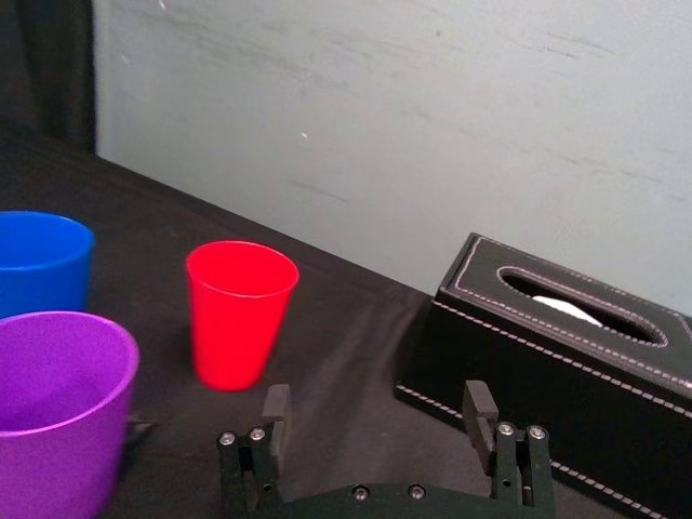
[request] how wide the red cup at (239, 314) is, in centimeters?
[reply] 5.6 cm
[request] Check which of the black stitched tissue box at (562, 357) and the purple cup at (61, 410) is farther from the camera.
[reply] the black stitched tissue box
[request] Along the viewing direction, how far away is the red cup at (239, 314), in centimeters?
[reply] 23.2 cm
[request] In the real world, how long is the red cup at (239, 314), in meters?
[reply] 0.094 m
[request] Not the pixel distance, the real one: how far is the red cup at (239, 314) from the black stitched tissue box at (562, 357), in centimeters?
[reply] 18.6 cm
